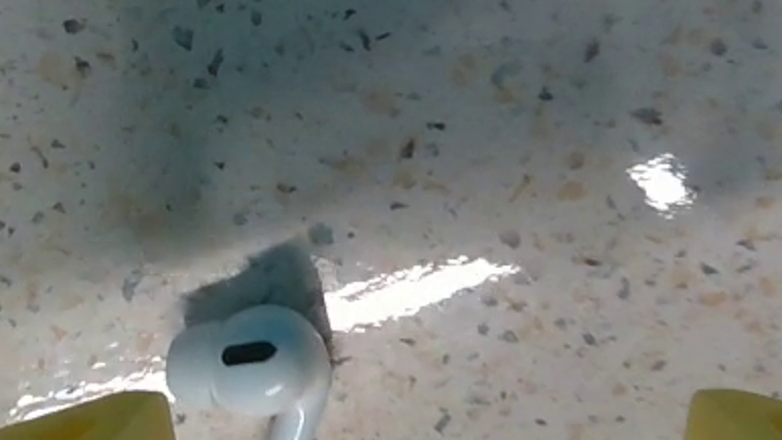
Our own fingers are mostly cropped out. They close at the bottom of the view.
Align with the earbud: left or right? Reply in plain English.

Left, as far as I can tell.

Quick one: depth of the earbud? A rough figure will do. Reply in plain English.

Maybe 4 inches.

